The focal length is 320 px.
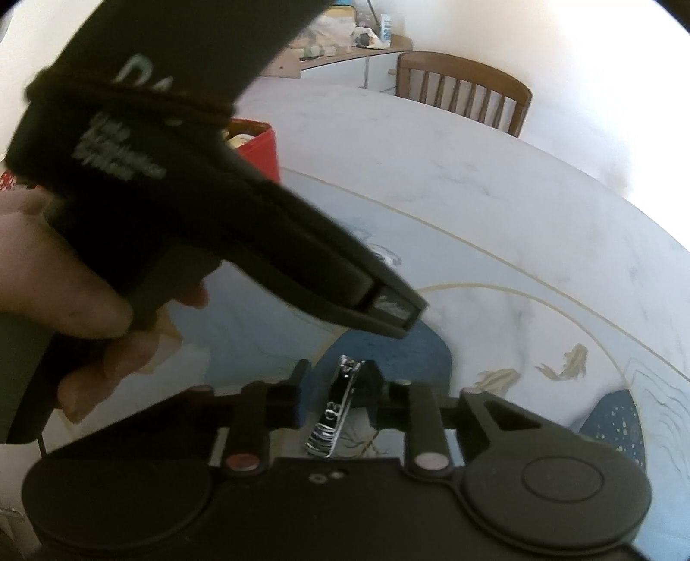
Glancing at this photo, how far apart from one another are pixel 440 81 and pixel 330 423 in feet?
3.605

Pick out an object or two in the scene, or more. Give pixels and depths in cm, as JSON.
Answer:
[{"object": "metal nail clipper", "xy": [337, 410], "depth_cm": 12.7}]

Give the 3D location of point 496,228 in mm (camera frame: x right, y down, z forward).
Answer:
(138, -58, 250)

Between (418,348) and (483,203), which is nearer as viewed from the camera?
(418,348)

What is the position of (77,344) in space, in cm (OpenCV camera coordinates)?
(-8.2, 1.6, 7.5)

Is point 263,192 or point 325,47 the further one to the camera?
point 325,47

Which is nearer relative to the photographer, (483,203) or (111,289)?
(111,289)

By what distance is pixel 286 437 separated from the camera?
147 mm

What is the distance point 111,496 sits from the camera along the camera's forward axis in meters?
0.037

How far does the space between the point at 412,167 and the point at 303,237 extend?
285 mm

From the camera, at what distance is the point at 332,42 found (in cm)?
60.2

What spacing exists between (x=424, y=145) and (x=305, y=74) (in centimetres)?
41.2

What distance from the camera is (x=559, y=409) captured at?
150mm

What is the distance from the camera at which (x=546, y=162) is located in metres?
0.348

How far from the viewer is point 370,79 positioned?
2.545ft

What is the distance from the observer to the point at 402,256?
0.744ft

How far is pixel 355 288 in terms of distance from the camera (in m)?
0.075

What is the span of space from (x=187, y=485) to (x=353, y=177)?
0.291 meters
